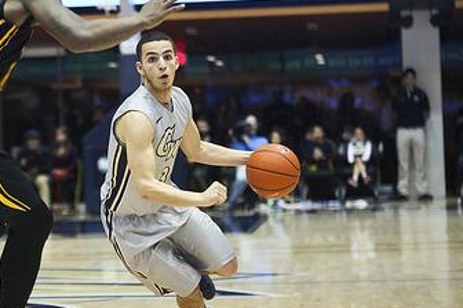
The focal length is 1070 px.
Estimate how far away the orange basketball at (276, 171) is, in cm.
513.7
